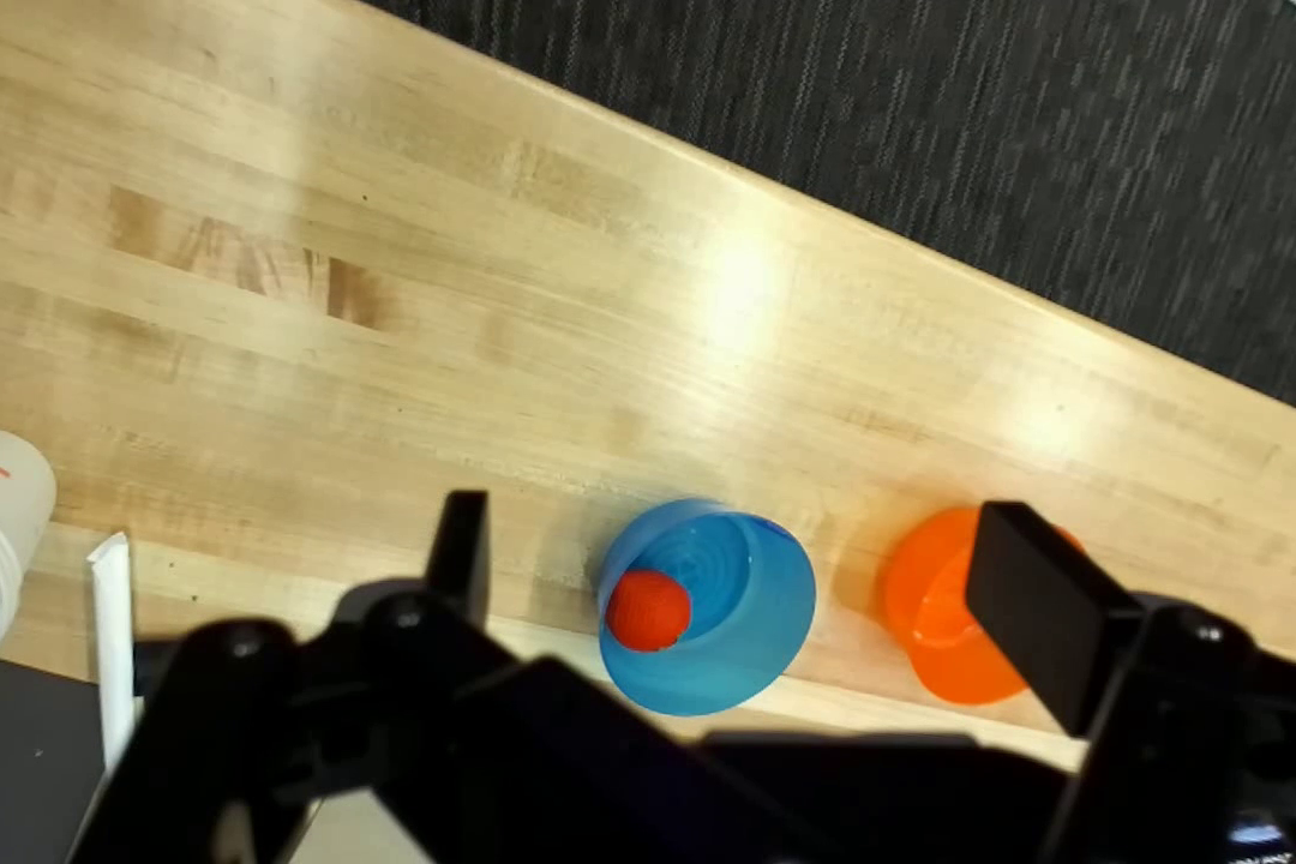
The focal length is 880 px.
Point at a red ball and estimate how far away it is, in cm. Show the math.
Pixel: (648, 601)
Opposite edges: (607, 610), (690, 610)
Size in the image = 690 - 607 = 83 px
Physical size ~ 4.3 cm
Distance from the camera = focal length * physical size / size in the image = 880 * 4.3 / 83 = 45.6 cm
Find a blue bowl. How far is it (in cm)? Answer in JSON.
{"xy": [723, 550], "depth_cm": 49.5}
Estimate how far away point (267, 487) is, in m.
0.42
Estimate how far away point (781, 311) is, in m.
0.46
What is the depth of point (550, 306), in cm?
42.9
